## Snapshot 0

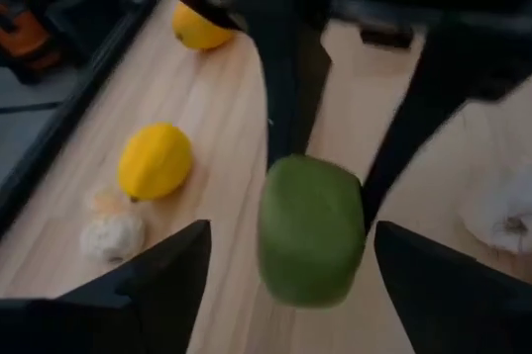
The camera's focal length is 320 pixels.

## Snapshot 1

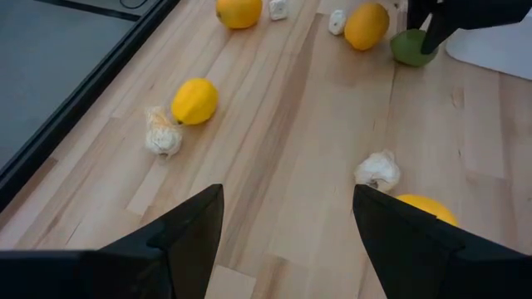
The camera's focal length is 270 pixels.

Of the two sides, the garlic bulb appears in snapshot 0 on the right.
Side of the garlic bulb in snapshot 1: right.
